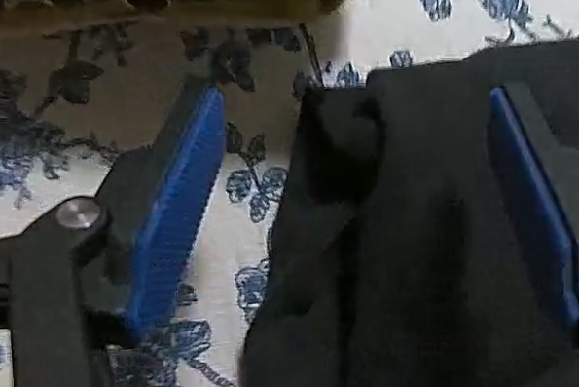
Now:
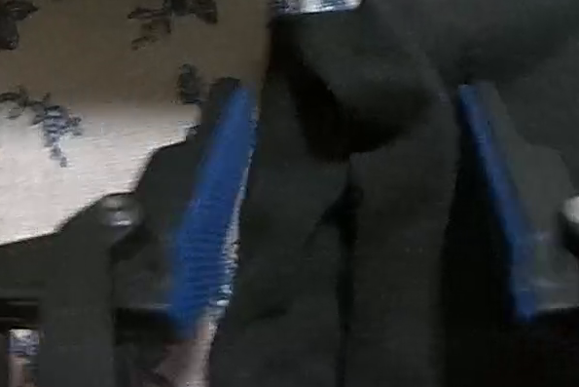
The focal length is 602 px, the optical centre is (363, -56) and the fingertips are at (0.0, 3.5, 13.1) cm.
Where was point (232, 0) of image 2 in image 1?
[265, 73]
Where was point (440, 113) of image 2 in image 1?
[435, 162]
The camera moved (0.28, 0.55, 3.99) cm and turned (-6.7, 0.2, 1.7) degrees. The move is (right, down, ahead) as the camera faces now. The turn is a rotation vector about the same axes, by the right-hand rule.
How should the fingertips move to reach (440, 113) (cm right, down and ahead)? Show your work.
In image 1: (435, 162)
Lens distortion: too large to triangulate
Depth by eye ≈ 11.3 cm
Right of the camera = (x − centre x) × depth ÷ focal length = (440 − 363) × 11.3 ÷ 602 = 1.4 cm
Down from the camera = (y − centre y) × depth ÷ focal length = (113 − (-56)) × 11.3 ÷ 602 = 3.2 cm
From the fingertips = (right, down, depth) − fingertips = (1.4, 3.2, 11.3) − (0.0, 3.5, 13.1) = (1.4, -0.3, -1.8) cm
Between the fingers? yes
